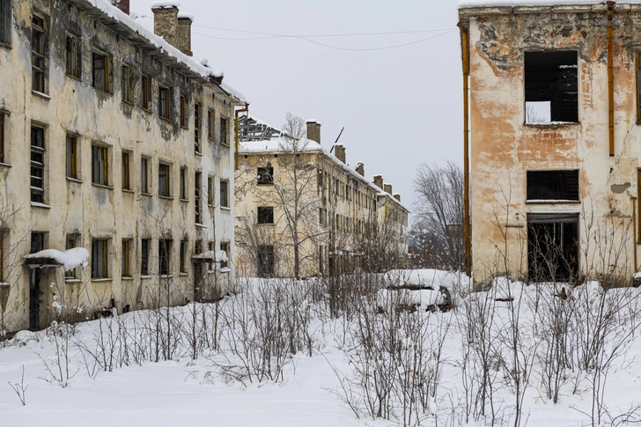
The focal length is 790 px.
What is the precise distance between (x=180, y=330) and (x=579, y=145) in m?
13.1

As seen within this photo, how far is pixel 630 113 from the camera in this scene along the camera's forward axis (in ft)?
70.2

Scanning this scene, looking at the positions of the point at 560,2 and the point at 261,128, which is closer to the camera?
the point at 560,2

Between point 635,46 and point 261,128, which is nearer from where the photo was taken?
point 635,46

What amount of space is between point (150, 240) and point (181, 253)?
3118mm

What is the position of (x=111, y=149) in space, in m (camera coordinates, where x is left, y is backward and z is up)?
(5.89, -22.27, 1.81)

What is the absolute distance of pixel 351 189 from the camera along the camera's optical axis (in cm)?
5944

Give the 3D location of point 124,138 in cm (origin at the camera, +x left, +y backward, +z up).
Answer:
(570, -2302, 218)

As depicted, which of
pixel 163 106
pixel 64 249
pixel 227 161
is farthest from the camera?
pixel 227 161

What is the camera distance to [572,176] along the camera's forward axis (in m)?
23.5

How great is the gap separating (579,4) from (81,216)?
46.9 ft

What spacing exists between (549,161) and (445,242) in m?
21.8

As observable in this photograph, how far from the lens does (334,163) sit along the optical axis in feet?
165

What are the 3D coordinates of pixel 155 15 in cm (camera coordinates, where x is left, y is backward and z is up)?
(609, -2919, 731)

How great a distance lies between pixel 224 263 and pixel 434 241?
13.6m

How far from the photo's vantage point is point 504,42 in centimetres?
2177

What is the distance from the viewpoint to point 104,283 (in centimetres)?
2147

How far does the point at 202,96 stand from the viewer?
29.6 meters

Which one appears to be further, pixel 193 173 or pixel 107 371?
pixel 193 173

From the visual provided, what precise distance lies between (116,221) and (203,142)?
8031 mm

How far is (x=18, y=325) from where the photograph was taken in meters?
17.2

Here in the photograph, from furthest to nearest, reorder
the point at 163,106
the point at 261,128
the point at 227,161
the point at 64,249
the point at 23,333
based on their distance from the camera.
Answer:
the point at 261,128 → the point at 227,161 → the point at 163,106 → the point at 64,249 → the point at 23,333

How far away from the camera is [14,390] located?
373 inches
